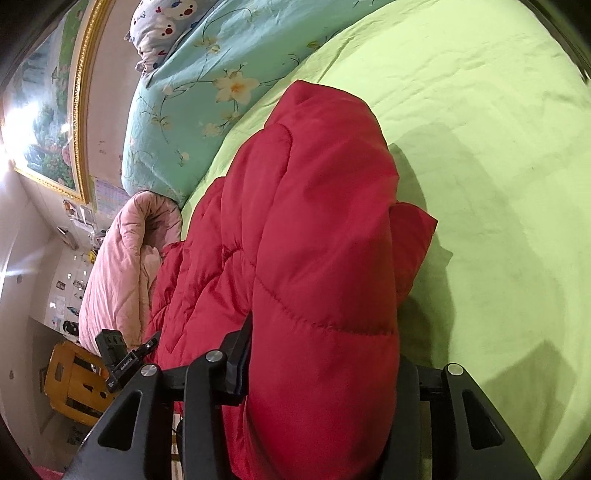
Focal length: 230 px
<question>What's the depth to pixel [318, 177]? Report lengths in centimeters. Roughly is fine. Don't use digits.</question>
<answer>Eight centimetres.</answer>
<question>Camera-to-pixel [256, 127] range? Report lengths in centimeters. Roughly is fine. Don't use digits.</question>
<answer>Forty-eight centimetres.</answer>
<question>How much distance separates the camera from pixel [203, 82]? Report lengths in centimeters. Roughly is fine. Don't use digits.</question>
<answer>Thirty-nine centimetres.</answer>
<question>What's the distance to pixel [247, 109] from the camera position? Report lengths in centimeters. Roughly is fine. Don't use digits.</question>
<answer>Forty-eight centimetres.</answer>
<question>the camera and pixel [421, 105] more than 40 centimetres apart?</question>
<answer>No.</answer>
